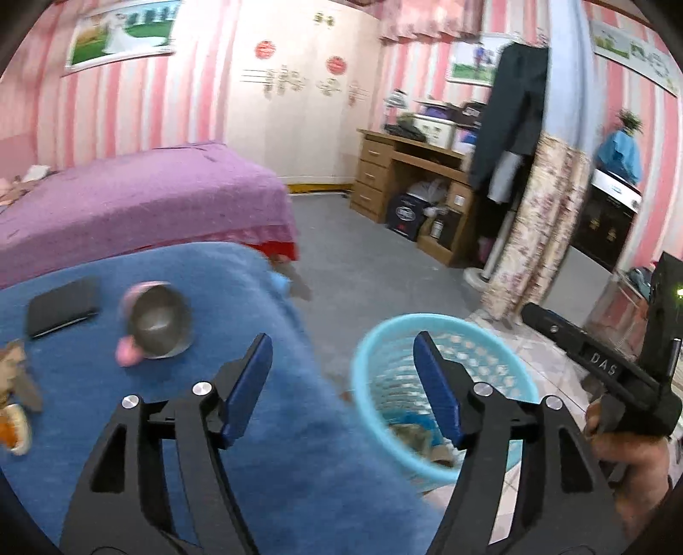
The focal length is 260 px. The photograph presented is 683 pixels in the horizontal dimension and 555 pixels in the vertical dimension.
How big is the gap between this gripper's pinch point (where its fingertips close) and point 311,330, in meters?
0.887

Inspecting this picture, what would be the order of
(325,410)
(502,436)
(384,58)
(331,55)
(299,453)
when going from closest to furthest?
(502,436) < (299,453) < (325,410) < (331,55) < (384,58)

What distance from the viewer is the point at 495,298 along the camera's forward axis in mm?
1115

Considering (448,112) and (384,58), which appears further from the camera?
(384,58)

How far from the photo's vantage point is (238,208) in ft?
2.985

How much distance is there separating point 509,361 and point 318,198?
236.8 centimetres

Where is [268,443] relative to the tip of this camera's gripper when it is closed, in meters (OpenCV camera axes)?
(-0.059, 0.104, 0.045)

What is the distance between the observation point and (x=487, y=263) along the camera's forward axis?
1.513m

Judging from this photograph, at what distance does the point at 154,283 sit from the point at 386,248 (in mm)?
1611

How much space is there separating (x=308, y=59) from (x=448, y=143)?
58.04 inches

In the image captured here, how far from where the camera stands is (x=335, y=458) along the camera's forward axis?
17.4 cm

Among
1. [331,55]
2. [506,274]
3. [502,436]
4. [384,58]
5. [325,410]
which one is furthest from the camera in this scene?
[384,58]

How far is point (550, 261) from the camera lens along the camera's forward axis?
36.56 inches

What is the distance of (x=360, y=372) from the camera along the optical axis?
0.848 feet

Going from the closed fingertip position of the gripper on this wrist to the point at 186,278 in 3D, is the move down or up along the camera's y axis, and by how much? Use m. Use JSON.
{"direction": "up", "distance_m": 0.026}

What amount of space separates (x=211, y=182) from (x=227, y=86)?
156.1 centimetres

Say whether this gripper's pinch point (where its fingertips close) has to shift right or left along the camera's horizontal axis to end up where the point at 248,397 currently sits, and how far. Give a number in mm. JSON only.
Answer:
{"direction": "left", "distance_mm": 31}

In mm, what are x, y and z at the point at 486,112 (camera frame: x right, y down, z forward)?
(772, -852, 1063)

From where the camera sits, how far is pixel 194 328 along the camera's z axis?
0.258m

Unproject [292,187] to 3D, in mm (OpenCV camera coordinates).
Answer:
(-487, -828, 2454)

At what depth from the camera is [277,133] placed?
208.7cm

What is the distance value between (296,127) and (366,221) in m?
1.109

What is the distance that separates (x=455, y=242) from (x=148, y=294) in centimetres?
166.3

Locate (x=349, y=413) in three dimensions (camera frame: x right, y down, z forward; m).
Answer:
(0.007, 0.133, 0.223)

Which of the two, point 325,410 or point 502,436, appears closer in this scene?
point 502,436

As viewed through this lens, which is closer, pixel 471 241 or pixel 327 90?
pixel 471 241

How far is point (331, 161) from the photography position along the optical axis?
2550 millimetres
